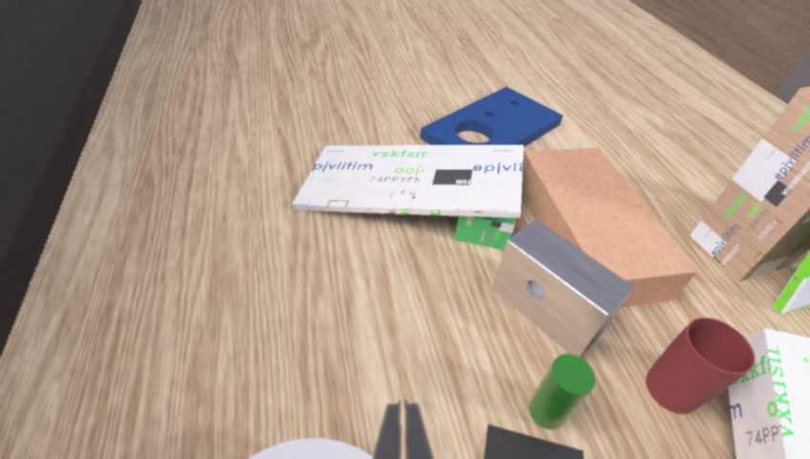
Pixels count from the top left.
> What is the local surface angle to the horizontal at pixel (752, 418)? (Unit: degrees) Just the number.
90
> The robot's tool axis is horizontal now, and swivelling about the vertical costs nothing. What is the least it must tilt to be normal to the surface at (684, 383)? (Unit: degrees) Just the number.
1
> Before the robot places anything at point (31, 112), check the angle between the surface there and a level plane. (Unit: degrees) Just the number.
90
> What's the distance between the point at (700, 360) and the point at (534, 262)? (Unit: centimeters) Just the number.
11.0
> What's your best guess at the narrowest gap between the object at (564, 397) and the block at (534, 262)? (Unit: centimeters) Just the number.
3.5
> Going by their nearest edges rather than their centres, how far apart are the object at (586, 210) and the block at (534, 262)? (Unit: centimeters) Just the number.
0.6
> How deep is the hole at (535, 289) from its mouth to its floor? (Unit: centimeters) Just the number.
0.5
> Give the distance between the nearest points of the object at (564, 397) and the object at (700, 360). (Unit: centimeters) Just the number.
6.1
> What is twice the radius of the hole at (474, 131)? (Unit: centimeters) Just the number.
4.2
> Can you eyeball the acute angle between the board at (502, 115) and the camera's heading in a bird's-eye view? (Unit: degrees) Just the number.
43
